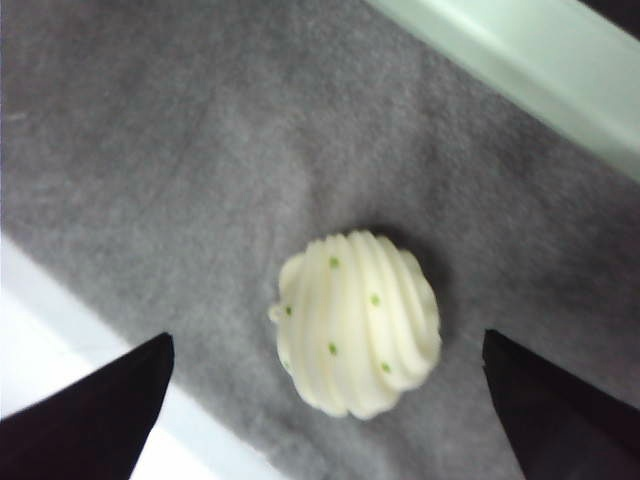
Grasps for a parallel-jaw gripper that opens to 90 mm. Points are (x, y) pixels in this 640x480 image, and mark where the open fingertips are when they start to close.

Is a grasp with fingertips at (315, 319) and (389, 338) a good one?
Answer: No

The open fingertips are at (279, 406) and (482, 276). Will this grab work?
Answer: Yes

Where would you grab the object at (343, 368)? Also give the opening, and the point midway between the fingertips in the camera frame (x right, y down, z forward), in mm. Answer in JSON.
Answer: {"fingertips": [[229, 310], [491, 318]], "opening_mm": 89, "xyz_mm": [8, 26, 153]}

